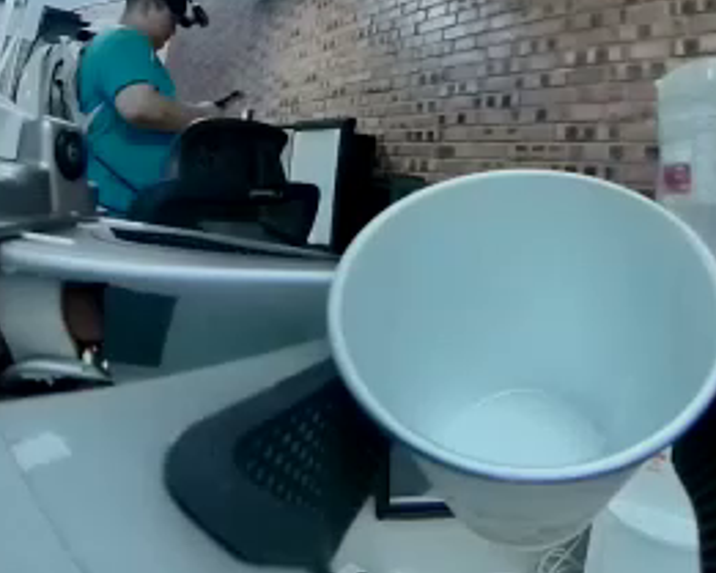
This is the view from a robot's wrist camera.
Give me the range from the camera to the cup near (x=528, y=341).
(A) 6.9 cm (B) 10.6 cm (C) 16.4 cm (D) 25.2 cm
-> B
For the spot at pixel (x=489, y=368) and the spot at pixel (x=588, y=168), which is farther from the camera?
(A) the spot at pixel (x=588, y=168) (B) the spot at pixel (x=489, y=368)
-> A
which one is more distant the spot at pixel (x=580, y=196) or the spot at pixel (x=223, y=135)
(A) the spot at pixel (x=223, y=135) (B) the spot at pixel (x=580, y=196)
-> A
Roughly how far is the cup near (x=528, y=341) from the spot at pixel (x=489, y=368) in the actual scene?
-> 1.3 cm
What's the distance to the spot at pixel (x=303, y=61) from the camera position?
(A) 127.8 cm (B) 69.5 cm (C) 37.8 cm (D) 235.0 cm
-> D
